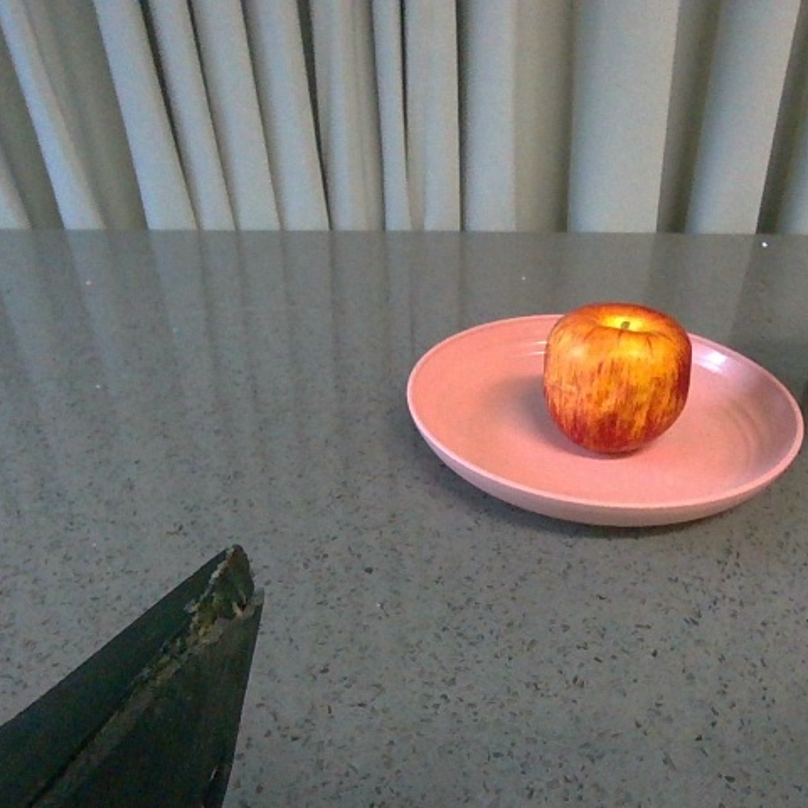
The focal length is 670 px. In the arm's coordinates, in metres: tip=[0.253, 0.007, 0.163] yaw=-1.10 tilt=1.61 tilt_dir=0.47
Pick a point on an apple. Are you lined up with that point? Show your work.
Apple: at (616, 376)
Where the gripper would land if lowered vertically: below the picture
Error right in the picture ≈ 0.060 m
Error up in the picture ≈ 0.186 m
Picture right, in the arm's axes = (cos(yaw), sin(yaw)) = (cos(-1.10), sin(-1.10)) = (0.454, -0.891)
Picture up, in the arm's axes = (-sin(yaw), cos(yaw)) = (0.891, 0.454)
Move = error right × picture right + error up × picture up = 0.060 × (0.454, -0.891) + 0.186 × (0.891, 0.454) = (0.193, 0.031) m
New position = tip + move = (0.253, 0.007) + (0.193, 0.031) = (0.446, 0.038) m
Distance to move = √(0.193² + 0.031²) = 0.195 m
Lined up (within 0.02 m)? 0.195 ≥ 0.02, so no
